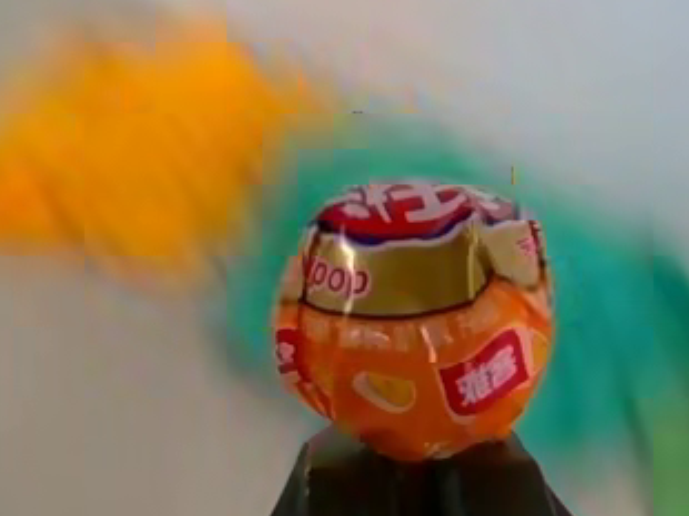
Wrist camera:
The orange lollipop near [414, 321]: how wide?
2.4 centimeters.
